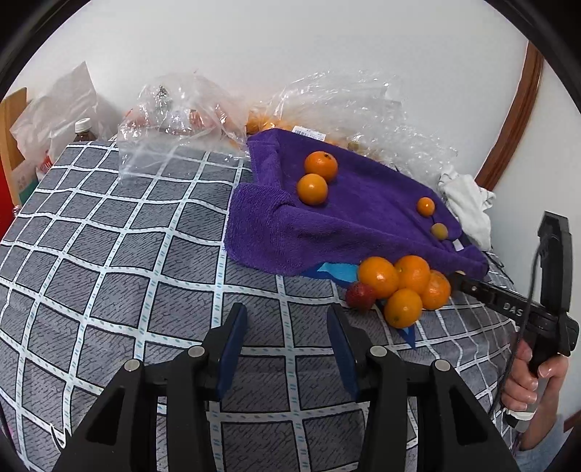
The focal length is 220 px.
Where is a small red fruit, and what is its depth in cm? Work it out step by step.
Pixel: (360, 297)
Edge pixels: (356, 308), (365, 283)
Apparent size = √((365 − 356)² + (308 − 283)²) = 27 px
True size ≈ 1.9 cm
Depth = focal length × true size / apparent size = 220 × 1.9 / 27 = 15.5 cm
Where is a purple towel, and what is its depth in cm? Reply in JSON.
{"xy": [368, 215], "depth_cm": 25.8}
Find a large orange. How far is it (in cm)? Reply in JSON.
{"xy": [376, 271], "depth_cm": 16.3}
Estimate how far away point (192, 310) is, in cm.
11.9
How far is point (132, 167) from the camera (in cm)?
18.6
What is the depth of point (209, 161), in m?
0.232
